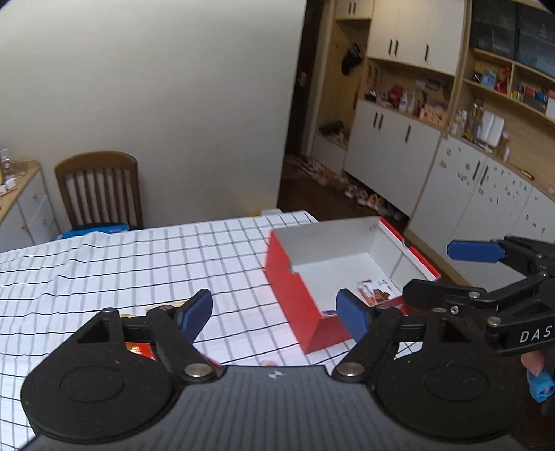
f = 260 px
more distant: the spot at <409, 103> or the spot at <483, 187> = The spot at <409, 103>
pixel of the checked tablecloth = <139, 264>
the red box distance from lens = 349 mm
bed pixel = Can't see any bed
